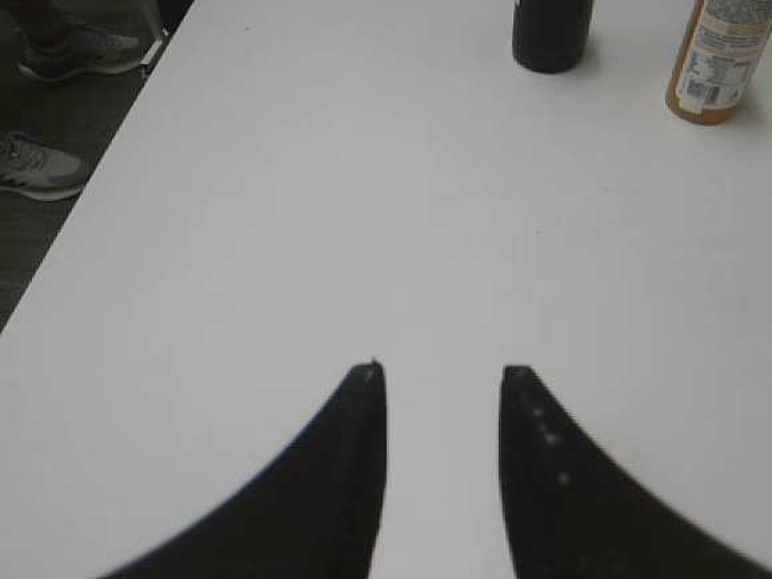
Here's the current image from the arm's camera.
<question>At what distance from the camera does the dark wine bottle at 559,7 appear, in cm? Leave out the unit.</question>
<answer>47.7</answer>
<question>What is the lateral distance, with direction, from the gripper tips to the juice bottle at 734,32, in cm?</question>
<answer>19.0 to the right</answer>
<question>Test item: indicate whether the dark wine bottle at 559,7 is located left or right of the gripper.</question>
<answer>right</answer>
<question>Along the gripper's pointing direction, would the juice bottle at 734,32 lie beyond a 60 centimeters advance? Answer yes or no.</question>
<answer>No</answer>
